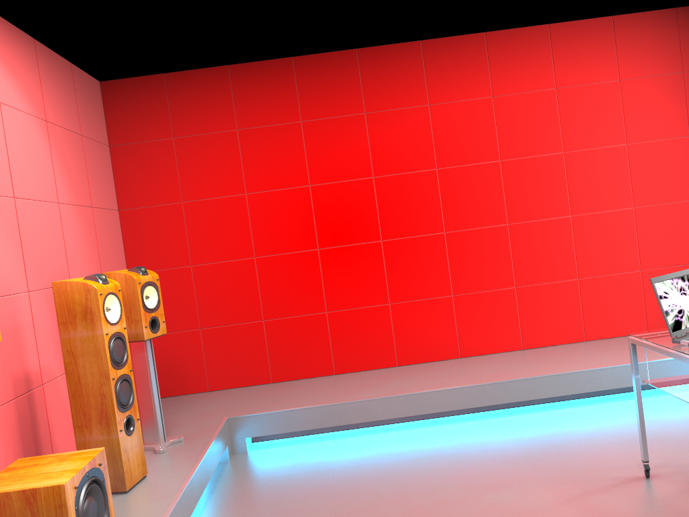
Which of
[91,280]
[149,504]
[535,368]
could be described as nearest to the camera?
[149,504]

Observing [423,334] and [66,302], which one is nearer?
[66,302]

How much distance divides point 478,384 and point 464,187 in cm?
157

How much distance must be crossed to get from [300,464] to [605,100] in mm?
3540

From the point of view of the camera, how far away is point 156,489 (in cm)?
283

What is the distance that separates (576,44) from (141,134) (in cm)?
344

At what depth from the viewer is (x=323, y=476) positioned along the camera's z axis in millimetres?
3365

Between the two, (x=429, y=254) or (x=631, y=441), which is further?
(x=429, y=254)

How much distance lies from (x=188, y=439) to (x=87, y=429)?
2.66 feet

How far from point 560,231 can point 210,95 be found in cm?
292

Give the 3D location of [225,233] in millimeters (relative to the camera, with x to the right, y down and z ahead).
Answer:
(-931, -197, 4650)

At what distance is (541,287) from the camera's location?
4.70 metres

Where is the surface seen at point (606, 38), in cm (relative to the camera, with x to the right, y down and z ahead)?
(204, -171, 464)

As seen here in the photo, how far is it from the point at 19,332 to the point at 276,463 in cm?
164

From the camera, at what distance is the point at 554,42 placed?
4.63 m

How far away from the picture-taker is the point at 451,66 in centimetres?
463

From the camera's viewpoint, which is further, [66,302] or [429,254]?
[429,254]

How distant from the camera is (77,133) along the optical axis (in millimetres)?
4051

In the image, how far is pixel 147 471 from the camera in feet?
9.92

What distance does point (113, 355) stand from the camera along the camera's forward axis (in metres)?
2.85

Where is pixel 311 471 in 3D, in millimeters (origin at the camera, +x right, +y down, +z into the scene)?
(-193, 1234, 3457)

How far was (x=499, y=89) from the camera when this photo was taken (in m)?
4.64

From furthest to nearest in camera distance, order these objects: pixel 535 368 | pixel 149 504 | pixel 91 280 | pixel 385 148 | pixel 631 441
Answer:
pixel 385 148 → pixel 535 368 → pixel 631 441 → pixel 91 280 → pixel 149 504
